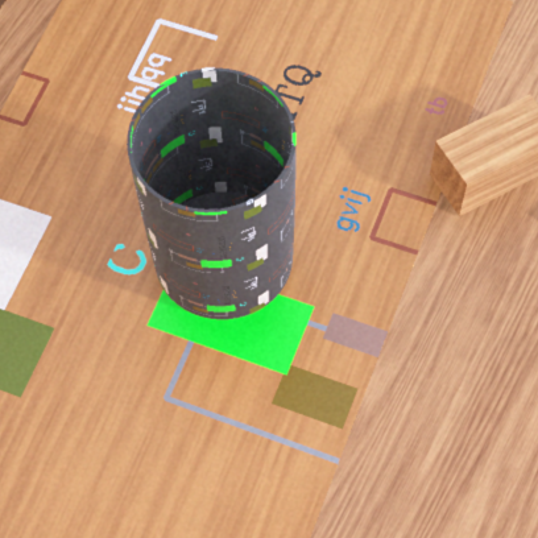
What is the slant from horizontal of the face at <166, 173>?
~89 degrees.
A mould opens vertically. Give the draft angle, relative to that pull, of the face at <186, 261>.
~1 degree.
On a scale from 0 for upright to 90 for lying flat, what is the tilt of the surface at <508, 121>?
~90 degrees.
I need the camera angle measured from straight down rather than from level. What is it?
~26 degrees.
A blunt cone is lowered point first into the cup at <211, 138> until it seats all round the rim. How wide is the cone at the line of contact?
~8.5 cm.
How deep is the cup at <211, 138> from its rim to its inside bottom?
~12.8 cm.
